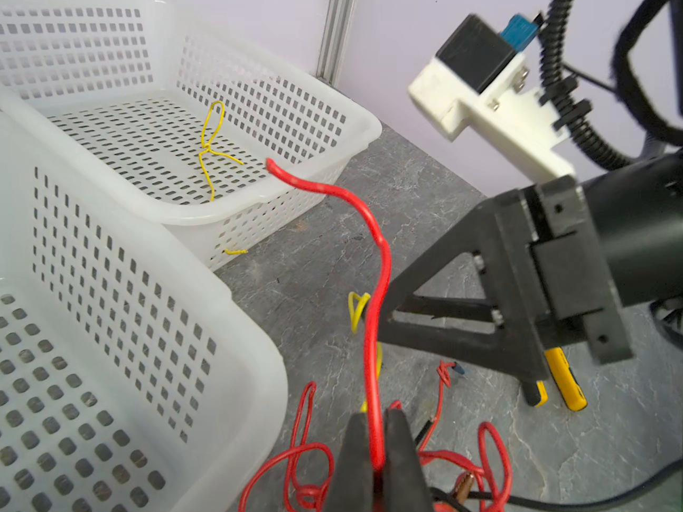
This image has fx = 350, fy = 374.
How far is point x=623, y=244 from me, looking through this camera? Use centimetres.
approx. 12.9 centimetres

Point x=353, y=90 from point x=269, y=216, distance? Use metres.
approx. 0.515 metres

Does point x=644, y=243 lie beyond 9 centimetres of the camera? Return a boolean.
true

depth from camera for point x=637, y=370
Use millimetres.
approx. 369 millimetres

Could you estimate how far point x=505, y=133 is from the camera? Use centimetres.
approx. 15.3 centimetres

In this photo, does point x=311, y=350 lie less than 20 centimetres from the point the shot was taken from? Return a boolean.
false

